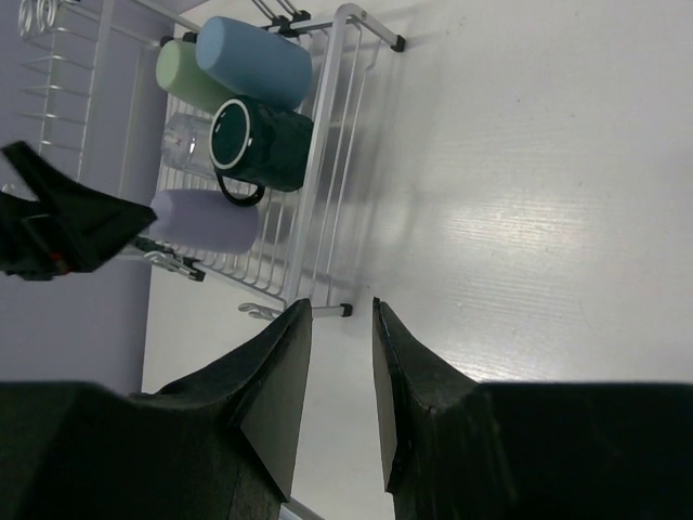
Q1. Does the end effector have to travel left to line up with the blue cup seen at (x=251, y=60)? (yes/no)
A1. yes

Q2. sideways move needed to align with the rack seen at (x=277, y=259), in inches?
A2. 3.9 left

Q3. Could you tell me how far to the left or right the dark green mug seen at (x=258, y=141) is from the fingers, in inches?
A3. 3.5 left

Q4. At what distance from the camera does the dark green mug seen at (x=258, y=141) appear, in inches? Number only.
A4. 15.9

